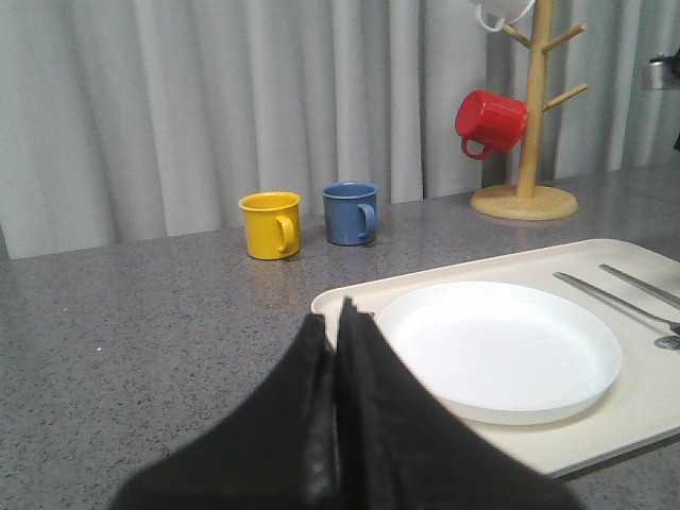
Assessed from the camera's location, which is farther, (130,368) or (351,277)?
(351,277)

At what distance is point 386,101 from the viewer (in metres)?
0.815

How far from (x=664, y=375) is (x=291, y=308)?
321 millimetres

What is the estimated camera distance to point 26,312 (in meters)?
0.542

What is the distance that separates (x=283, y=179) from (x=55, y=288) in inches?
13.15

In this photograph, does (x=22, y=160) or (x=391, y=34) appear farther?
(x=391, y=34)

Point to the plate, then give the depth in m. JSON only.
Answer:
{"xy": [499, 351], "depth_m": 0.430}

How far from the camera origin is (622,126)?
0.941 metres

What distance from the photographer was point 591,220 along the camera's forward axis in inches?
28.60

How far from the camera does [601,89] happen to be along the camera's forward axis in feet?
2.989

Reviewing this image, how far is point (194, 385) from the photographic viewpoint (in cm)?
41.1

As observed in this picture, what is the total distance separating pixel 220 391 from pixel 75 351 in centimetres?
15.9

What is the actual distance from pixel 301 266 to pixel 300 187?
20.6 centimetres

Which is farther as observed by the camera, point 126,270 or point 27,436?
point 126,270

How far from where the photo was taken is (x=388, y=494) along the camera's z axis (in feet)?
0.204

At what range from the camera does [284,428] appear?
0.230 ft

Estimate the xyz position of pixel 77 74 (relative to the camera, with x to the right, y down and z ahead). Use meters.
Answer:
(-0.327, -0.194, 0.651)

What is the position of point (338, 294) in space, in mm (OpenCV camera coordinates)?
(-3, 64, 527)
